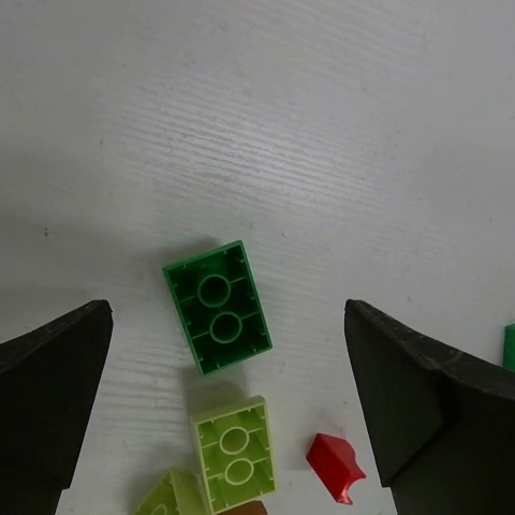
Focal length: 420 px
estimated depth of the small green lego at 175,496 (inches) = 7
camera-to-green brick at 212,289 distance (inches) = 6
